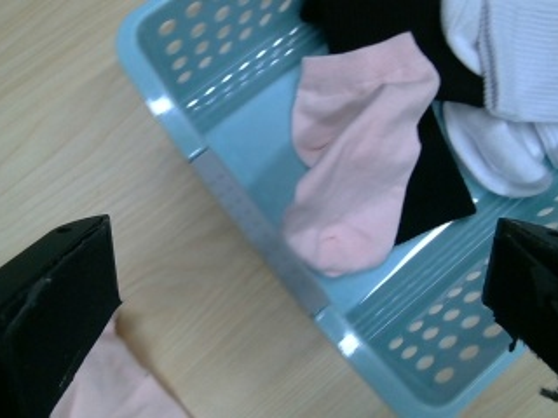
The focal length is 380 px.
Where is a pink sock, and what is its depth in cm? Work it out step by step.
Location: (367, 91)
Endpoints: (327, 274), (377, 44)
Apparent size = √((377 − 327)² + (274 − 44)²) = 235 px
True size ≈ 13.7 cm
Depth = focal length × true size / apparent size = 380 × 13.7 / 235 = 22.2 cm
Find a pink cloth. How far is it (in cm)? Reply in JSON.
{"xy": [114, 391], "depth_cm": 22.1}
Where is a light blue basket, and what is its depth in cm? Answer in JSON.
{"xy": [211, 53], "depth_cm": 21.6}
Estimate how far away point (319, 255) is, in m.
0.221
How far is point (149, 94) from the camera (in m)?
0.154
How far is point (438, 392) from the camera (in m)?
0.157
